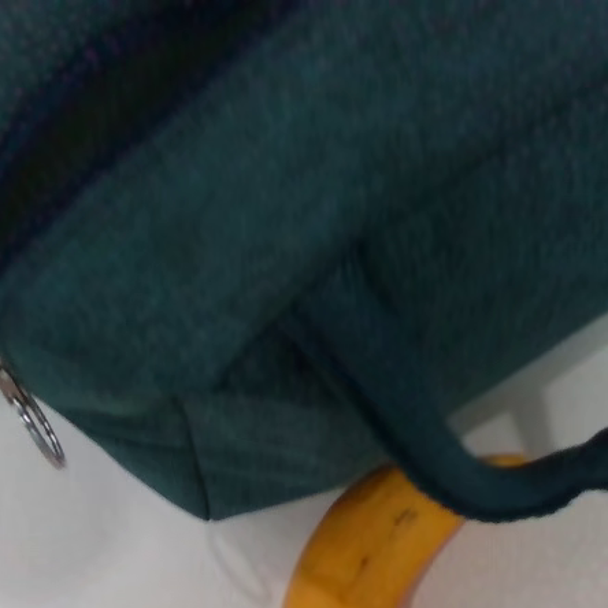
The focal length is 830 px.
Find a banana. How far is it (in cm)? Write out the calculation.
Position in the image: (356, 574)
Opposite edges: (307, 545), (406, 602)
Span in pixels = √((406 − 307)² + (602 − 545)²) = 114 px
Physical span ≈ 3.7 cm
Distance = focal length × physical span ÷ span in pixels = 830 × 3.7 ÷ 114 = 26.9 cm
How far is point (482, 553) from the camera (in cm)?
29.8
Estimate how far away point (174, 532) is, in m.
0.315
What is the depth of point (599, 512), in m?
0.298
